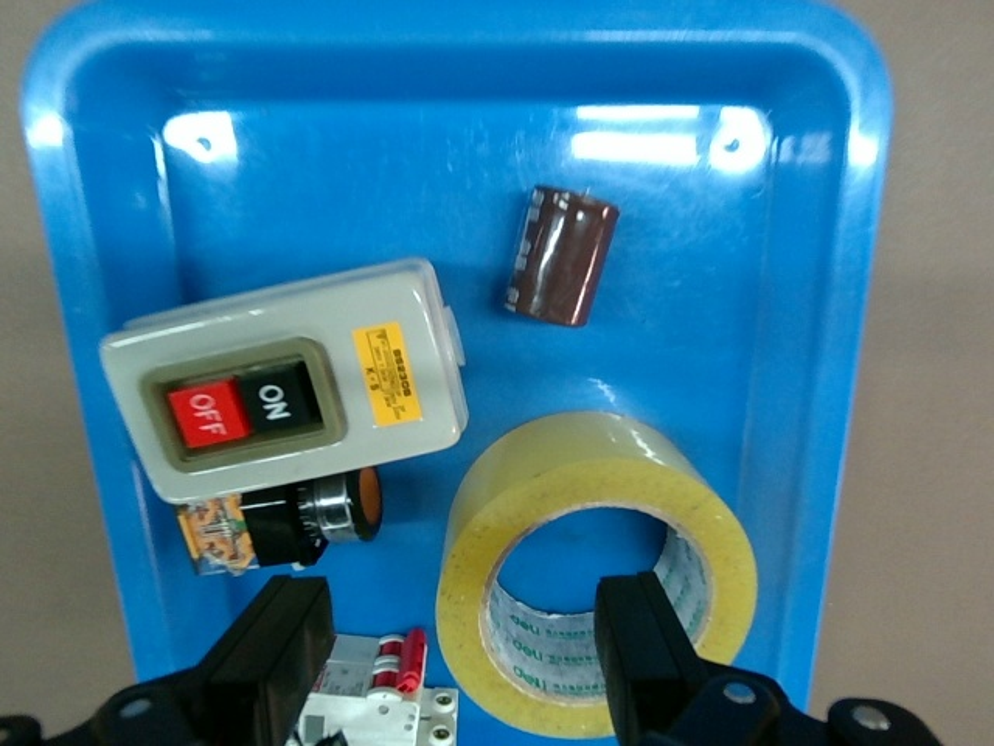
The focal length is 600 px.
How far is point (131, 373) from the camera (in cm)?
17.2
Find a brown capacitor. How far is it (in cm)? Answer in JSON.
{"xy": [559, 255], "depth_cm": 19.7}
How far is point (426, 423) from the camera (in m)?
0.182
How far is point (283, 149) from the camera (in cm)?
20.7
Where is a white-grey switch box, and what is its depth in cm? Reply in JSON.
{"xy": [288, 381], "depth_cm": 17.3}
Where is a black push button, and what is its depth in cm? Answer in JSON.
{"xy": [303, 521], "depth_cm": 21.2}
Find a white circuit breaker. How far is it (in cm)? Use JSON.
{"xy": [381, 707], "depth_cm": 23.0}
